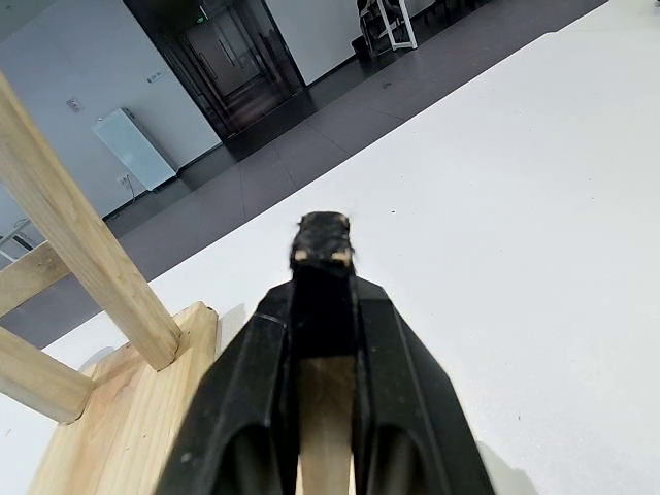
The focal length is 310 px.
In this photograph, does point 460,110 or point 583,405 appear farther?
point 460,110

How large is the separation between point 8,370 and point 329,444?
0.28 meters

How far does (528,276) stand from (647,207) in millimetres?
79

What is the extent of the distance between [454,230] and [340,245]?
0.642ft

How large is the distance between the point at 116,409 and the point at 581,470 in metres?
0.28

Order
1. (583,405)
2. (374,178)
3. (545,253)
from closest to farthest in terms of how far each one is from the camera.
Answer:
(583,405) < (545,253) < (374,178)

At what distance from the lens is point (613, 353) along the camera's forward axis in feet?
0.46

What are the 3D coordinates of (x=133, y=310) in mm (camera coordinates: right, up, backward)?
(-136, -31, -219)

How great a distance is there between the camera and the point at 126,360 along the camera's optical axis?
280 mm

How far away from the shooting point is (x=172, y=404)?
21.3cm

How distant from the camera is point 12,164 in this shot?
0.541ft

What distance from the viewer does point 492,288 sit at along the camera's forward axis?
0.632 feet

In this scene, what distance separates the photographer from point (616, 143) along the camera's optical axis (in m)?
0.23

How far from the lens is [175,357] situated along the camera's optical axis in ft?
0.82

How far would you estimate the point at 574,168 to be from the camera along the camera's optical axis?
229 millimetres

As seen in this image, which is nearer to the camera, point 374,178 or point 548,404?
point 548,404

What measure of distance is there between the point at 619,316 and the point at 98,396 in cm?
35.8

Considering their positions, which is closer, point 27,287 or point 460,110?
point 27,287

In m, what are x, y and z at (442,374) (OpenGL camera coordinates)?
(0.024, -0.023, -0.065)

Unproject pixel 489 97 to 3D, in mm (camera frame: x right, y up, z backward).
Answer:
(188, 197, -365)

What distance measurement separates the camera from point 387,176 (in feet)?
1.15

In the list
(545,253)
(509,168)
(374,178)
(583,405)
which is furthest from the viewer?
(374,178)

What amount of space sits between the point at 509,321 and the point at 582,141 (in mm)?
178
